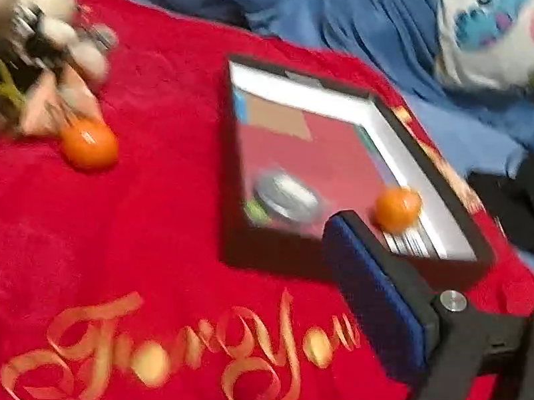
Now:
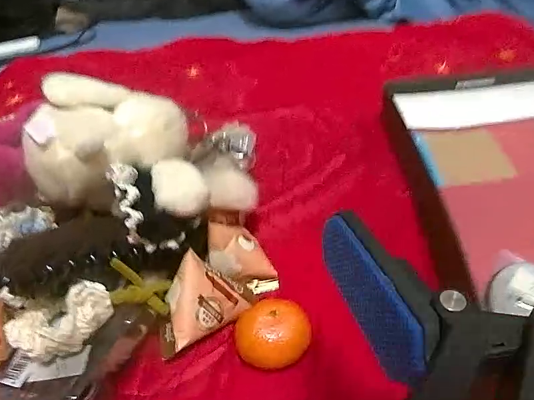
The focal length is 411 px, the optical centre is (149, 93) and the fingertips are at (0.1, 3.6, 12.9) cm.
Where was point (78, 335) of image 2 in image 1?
out of view
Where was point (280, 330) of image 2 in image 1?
[96, 135]
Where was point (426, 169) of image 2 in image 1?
[234, 109]
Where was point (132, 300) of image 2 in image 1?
out of view
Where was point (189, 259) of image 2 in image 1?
[48, 76]
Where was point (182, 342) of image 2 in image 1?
[28, 130]
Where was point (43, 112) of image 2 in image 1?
out of view
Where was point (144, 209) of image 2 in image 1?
[33, 28]
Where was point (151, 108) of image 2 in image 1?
out of view
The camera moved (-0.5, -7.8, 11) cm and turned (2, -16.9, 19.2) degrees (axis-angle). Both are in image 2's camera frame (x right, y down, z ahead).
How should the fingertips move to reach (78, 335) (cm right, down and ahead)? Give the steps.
Same point in image 1: out of view, so can't triangulate
Depth by eye: about 16.1 cm
Right of the camera: about -3.2 cm
Down from the camera: about 11.0 cm
From the fingertips = (right, down, depth) - fingertips = (-3.2, 11.0, 16.1) - (0.1, 3.6, 12.9) = (-3.3, 7.4, 3.2) cm
Would closing now pinch that exact spot? no
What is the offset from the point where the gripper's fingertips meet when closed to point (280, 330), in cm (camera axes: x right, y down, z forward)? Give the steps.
Same point in image 1: (96, 135)
Lens distortion: too large to triangulate
Depth by eye: about 16.5 cm
Right of the camera: about 6.3 cm
Down from the camera: about 11.3 cm
From the fingertips = (right, down, depth) - fingertips = (6.3, 11.3, 16.5) - (0.1, 3.6, 12.9) = (6.2, 7.7, 3.6) cm
Would closing now pinch that exact spot? no
